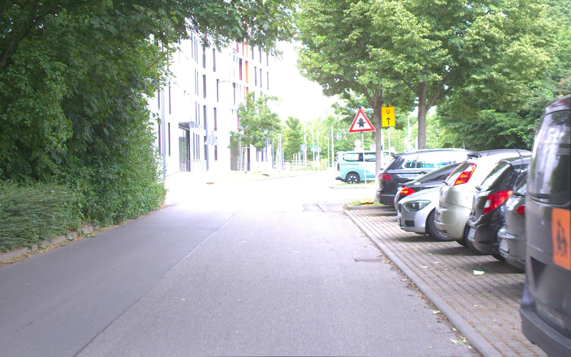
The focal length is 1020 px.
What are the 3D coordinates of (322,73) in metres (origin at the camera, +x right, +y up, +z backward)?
(1.97, 5.02, -51.03)

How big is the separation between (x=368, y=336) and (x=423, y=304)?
2.02m

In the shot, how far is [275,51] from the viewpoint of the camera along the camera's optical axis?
20.8 metres

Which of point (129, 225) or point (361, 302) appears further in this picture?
point (129, 225)

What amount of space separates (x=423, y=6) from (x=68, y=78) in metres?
15.4

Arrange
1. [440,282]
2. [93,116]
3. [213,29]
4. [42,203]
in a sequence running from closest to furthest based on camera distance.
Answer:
[440,282] < [42,203] < [213,29] < [93,116]

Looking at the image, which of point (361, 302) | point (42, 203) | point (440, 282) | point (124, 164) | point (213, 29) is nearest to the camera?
point (361, 302)

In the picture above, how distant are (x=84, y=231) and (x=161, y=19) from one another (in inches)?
191

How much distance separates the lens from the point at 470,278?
12511 mm

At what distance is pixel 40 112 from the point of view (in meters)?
16.2

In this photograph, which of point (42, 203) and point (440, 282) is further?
point (42, 203)

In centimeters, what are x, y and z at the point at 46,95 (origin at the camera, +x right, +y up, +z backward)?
(-377, 126, -1620)

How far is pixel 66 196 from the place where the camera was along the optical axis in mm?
18181

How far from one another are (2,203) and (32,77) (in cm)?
259

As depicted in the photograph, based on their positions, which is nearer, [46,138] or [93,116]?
[46,138]

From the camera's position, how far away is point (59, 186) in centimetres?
1809

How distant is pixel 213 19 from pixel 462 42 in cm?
1287

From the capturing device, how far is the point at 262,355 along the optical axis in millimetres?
7961

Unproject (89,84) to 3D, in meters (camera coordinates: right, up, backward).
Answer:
(-3.65, 1.70, -19.18)

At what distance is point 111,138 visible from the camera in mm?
22886

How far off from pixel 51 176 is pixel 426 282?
992 centimetres

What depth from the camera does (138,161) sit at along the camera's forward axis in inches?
924

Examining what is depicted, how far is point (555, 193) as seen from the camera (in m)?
5.91
